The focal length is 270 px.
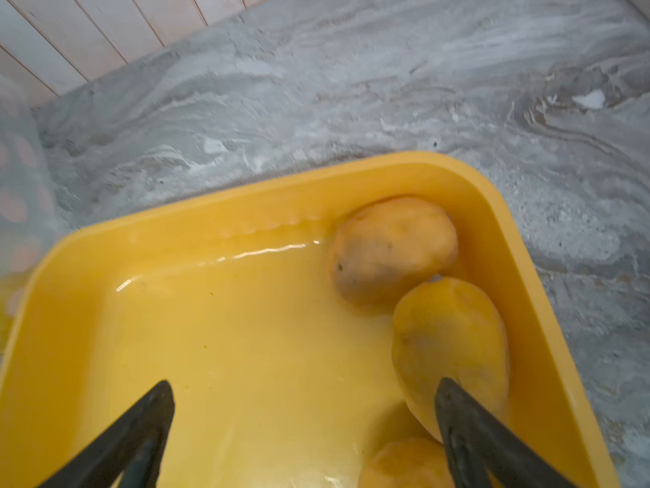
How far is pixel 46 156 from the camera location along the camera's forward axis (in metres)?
0.39

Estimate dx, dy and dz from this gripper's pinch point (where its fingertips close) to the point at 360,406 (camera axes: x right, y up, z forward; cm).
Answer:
(3.1, -5.9, 10.4)

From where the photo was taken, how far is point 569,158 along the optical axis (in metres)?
0.23

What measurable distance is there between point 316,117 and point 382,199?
0.14 meters

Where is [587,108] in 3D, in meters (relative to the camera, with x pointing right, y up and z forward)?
(0.220, 0.107, 0.245)

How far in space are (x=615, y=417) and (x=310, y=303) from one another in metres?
0.20

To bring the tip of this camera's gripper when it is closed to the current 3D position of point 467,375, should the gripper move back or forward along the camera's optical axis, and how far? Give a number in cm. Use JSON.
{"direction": "forward", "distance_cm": 4.5}

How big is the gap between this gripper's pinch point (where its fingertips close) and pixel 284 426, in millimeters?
137

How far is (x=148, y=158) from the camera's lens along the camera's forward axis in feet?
1.11

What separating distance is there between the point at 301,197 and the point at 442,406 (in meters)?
0.15

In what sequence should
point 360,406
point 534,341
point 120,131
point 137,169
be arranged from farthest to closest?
point 120,131
point 137,169
point 360,406
point 534,341

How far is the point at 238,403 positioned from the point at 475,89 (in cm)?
34.1

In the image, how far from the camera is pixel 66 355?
9.16 inches

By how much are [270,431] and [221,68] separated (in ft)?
1.33

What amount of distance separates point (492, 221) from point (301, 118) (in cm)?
22.0

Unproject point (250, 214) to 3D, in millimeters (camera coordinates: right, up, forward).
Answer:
(-62, 22, 217)

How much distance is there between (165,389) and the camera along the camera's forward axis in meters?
0.09

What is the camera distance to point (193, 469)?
205mm

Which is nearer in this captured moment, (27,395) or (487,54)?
(27,395)

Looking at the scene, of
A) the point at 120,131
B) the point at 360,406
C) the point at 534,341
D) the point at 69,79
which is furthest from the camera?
the point at 69,79

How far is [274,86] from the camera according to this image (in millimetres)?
331

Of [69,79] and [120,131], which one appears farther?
[69,79]

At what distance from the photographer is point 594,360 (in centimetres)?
18.4

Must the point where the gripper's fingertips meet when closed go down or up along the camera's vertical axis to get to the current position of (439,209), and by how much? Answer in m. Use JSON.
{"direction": "up", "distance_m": 0.071}

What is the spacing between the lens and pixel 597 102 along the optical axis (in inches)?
9.64

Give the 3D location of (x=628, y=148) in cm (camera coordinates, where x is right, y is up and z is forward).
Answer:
(23.3, 6.9, 22.7)

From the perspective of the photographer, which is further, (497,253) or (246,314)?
(246,314)
